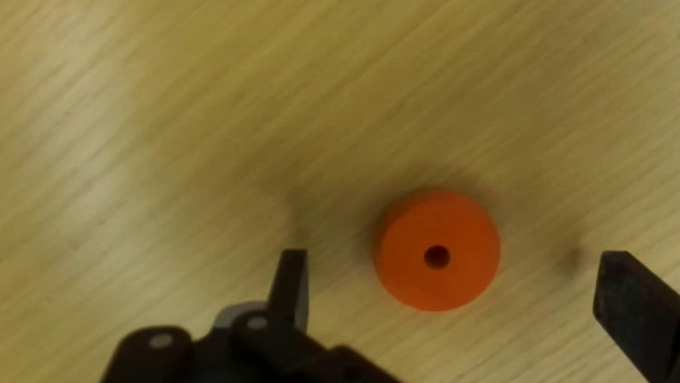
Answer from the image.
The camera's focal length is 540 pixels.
What distance separates point (x=141, y=85) from the camera (millimeters)? Answer in JSON.

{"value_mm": 148}

Measure how much further back point (x=245, y=194) is relative to point (x=199, y=380). Give it in millimeters. Answer in JSON.

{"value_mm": 50}

Could you estimate how far point (x=598, y=217) is from the camera (millimeters)? Answer in JSON.

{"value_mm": 162}

Distance of point (x=435, y=331) from the lens (millimeters)? Answer in JSON.

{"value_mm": 175}

distance from camera to point (x=130, y=153) (millimeters)? Answer in JSON.

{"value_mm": 154}

Compute the depth of point (x=204, y=170) in camera coordinates. Give it in millimeters. Answer in JSON.

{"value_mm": 156}

